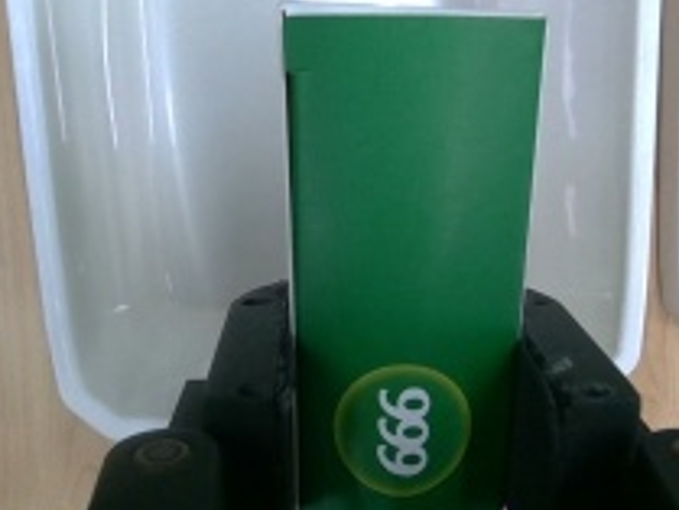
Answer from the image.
**Question:** what depth is pixel (183, 66) at
Round it.
**Answer:** I'd say 12 inches.

**Question:** Checking: how far is the tub seen at (138, 160) from my camera right now? Round it.
**Answer:** Roughly 12 inches from the viewpoint.

**Question:** quick check: the green box seen at (417, 319) or pixel (69, 388) closer to cam?
**Answer:** The green box seen at (417, 319), I think.

**Question:** Not the pixel distance, the real one: how far is the green box seen at (417, 319) from pixel (24, 433)? Round it.
**Answer:** Straight line: 12 inches.

**Question:** Quick one: depth of pixel (258, 261)? Round it.
**Answer:** About 13 inches.

